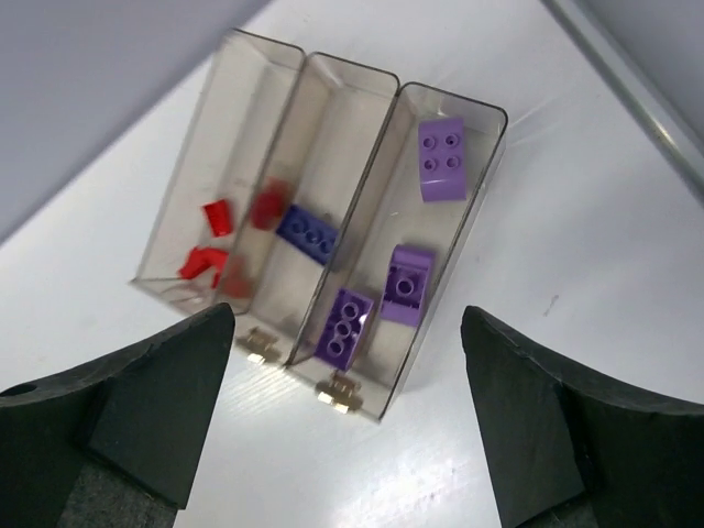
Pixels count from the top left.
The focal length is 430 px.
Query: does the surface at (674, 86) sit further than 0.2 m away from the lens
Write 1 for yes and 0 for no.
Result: 1
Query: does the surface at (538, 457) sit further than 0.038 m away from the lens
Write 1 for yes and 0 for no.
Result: 1
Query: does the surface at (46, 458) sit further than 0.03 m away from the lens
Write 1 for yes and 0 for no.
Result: 1
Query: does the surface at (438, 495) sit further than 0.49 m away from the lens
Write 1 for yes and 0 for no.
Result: 0
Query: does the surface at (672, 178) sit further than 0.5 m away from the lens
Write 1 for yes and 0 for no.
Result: 0
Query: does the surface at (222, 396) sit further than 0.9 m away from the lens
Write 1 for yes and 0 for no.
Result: 0
